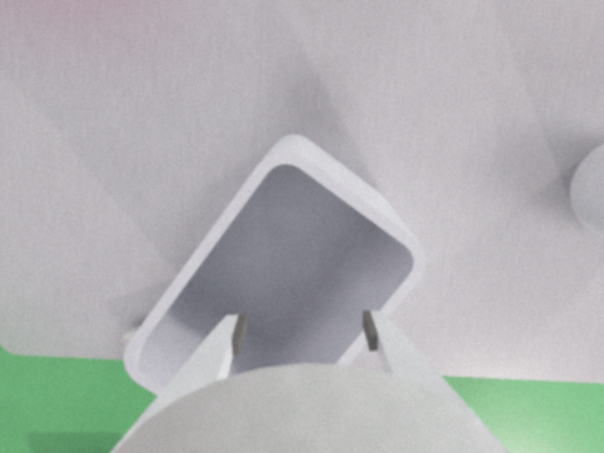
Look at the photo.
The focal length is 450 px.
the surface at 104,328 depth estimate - 11.1 in
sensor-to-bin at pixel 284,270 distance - 10.5 in
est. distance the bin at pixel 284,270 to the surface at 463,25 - 6.7 in
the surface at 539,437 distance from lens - 11.8 in
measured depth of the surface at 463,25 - 9.1 in
